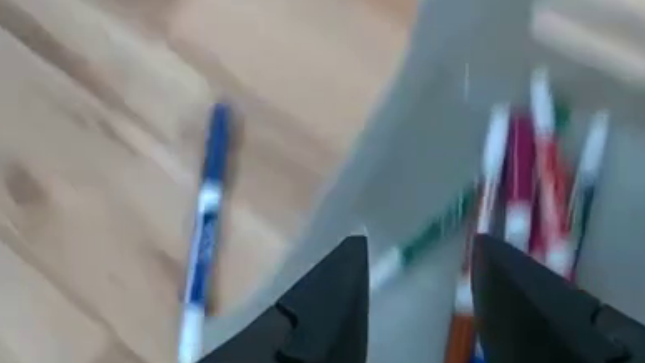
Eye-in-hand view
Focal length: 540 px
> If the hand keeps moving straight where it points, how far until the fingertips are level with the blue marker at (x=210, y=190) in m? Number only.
0.166
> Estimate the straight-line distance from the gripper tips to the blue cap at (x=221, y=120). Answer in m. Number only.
0.214
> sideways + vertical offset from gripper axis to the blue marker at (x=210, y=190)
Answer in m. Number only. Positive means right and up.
[-0.098, -0.057]
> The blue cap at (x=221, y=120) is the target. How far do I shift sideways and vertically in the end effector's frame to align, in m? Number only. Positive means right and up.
[-0.095, -0.025]
